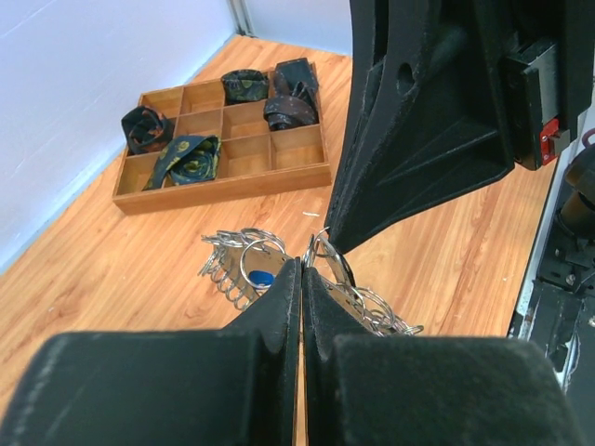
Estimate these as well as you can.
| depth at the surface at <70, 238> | 60.2 centimeters |
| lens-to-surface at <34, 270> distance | 57.8 centimeters |
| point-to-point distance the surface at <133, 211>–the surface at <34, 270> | 18.1 centimeters |
